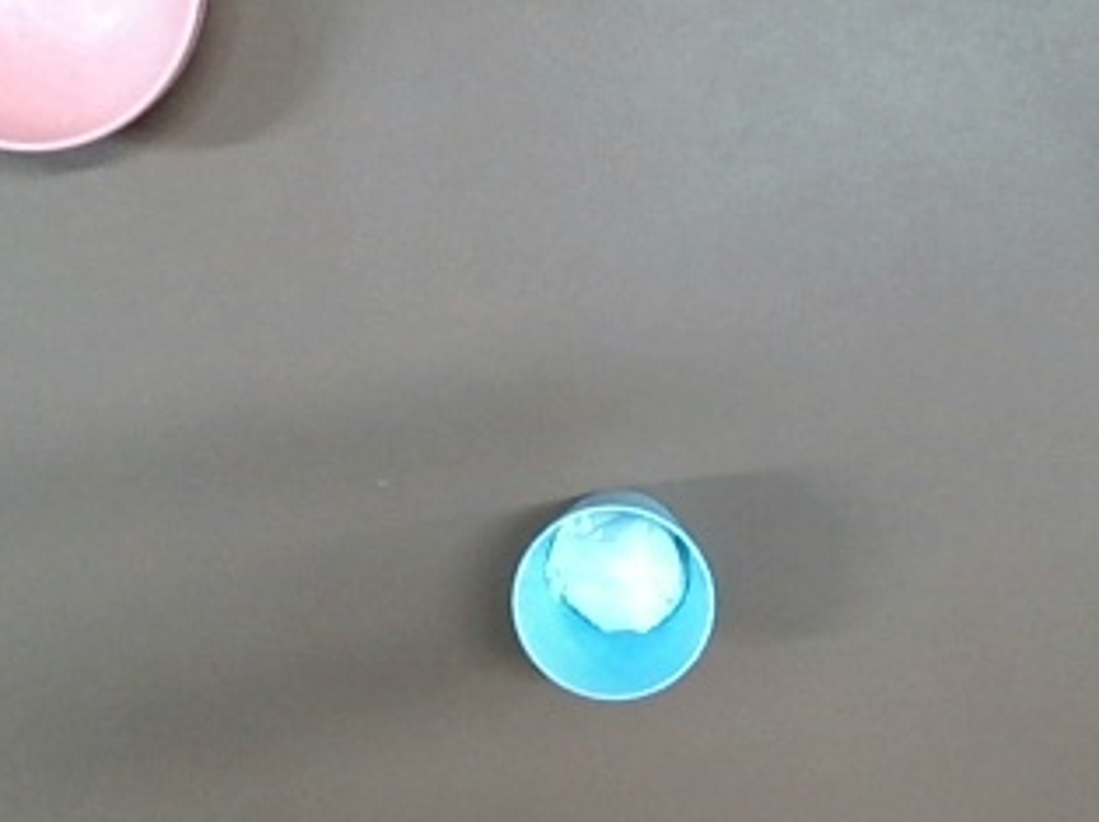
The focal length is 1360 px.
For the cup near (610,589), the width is 8.1 centimeters.
